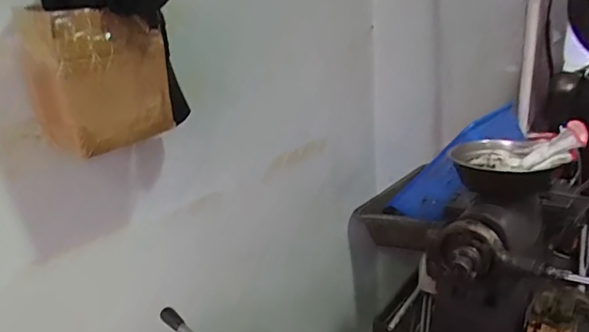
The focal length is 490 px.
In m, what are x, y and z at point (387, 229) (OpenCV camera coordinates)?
(0.239, 0.163, 1.264)

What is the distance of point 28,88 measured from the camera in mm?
633

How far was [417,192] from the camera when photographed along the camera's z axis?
135.6cm

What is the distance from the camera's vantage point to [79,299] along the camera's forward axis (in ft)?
2.445

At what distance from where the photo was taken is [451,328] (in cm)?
97.8

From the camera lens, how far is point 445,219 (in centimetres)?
115.7

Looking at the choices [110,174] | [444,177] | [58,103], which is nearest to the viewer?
[58,103]

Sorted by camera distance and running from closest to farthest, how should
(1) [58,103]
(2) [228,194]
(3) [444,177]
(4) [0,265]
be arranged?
(1) [58,103] < (4) [0,265] < (2) [228,194] < (3) [444,177]

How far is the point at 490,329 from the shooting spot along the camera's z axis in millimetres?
931

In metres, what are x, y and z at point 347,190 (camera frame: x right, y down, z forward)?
(0.147, 0.069, 1.366)

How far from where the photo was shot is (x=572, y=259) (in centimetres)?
116.3

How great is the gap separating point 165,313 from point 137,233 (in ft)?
0.732

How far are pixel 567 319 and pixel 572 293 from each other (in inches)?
1.63

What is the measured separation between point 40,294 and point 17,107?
27.2 cm

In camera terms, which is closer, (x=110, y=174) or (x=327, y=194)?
(x=110, y=174)

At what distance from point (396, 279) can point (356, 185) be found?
1.014 feet

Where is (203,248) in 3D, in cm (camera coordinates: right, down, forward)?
(-17.4, 15.7, 93.3)

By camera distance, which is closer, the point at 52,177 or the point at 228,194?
the point at 52,177

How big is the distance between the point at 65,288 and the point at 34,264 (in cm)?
6.1

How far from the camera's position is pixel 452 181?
1257 millimetres

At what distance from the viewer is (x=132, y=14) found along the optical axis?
0.612 meters

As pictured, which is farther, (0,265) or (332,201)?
(332,201)

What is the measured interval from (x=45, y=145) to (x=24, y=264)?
174 millimetres
